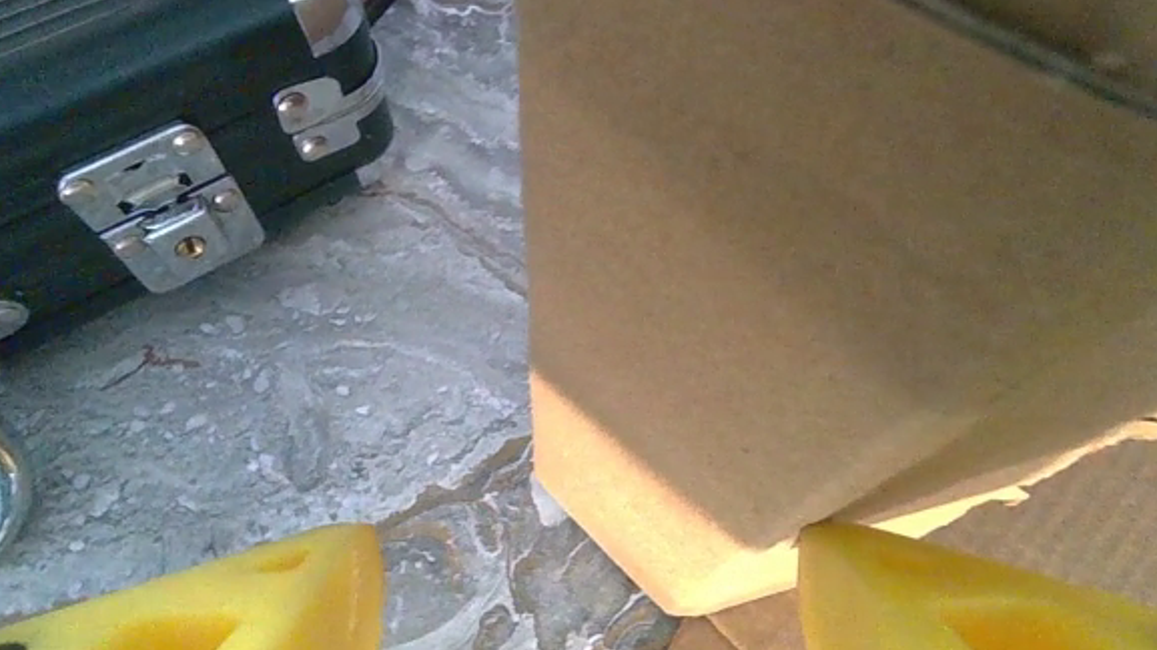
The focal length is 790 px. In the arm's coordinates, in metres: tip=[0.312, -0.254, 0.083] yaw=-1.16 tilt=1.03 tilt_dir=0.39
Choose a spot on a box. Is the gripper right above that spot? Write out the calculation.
Box: pixel (869, 183)
Where the gripper would land: (581, 645)
Gap right in the picture ≈ 0.016 m
Gap up in the picture ≈ 0.009 m
Picture right, in the arm's axes = (cos(yaw), sin(yaw)) = (cos(-1.16), sin(-1.16)) = (0.399, -0.917)
Picture up, in the arm's axes = (-sin(yaw), cos(yaw)) = (0.917, 0.399)
Move = gap right × picture right + gap up × picture up = 0.016 × (0.399, -0.917) + 0.009 × (0.917, 0.399) = (0.015, -0.011) m
New position = tip + move = (0.312, -0.254) + (0.015, -0.011) = (0.327, -0.265) m
Distance to move = √(0.015² + (-0.011)²) = 0.019 m
Lined up (within 0.02 m)? 0.019 < 0.02, so yes
